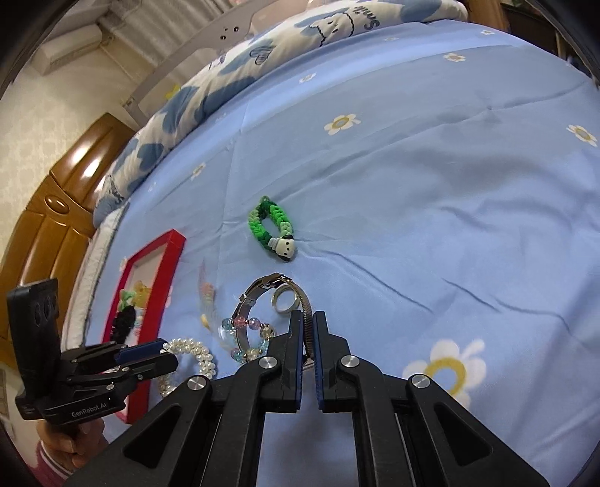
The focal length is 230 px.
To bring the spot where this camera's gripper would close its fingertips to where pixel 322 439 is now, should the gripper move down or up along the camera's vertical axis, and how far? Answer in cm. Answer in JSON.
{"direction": "down", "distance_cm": 7.3}

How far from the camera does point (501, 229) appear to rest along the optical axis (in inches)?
4.47

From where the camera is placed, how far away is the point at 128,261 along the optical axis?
0.387 m

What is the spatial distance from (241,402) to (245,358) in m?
0.088

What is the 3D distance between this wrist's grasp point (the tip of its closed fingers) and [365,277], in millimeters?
52

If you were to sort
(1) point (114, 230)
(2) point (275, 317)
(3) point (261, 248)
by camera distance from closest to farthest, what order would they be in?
(2) point (275, 317), (3) point (261, 248), (1) point (114, 230)

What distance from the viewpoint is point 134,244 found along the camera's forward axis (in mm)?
468

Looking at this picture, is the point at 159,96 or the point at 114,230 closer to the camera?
the point at 114,230

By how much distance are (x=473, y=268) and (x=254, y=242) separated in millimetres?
198

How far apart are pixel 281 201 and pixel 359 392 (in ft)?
0.695

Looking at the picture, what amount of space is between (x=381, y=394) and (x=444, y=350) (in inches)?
2.72

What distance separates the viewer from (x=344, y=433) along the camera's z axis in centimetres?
10.4

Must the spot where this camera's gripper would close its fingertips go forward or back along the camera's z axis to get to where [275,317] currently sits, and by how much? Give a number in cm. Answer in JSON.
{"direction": "forward", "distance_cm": 4.5}

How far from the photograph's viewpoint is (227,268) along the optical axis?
23.4 centimetres

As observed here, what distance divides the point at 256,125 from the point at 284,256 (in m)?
0.343

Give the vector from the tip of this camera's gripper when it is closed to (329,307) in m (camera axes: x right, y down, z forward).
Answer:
(0.016, -0.002, 0.027)

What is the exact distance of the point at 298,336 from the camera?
95 mm

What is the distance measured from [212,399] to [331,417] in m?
0.086

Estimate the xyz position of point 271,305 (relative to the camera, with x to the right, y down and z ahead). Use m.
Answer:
(-0.027, 0.038, 0.182)

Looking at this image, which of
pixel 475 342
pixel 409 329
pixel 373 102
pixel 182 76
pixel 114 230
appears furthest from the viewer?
pixel 182 76

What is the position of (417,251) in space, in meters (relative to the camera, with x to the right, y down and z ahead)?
(0.076, -0.004, 0.143)

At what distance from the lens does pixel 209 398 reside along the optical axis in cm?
6.0

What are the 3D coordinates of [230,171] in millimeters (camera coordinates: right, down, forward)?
(-123, -141, 346)

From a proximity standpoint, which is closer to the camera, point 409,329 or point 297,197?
point 409,329

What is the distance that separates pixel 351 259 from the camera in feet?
0.548

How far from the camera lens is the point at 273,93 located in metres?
0.477

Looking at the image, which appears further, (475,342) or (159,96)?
(159,96)
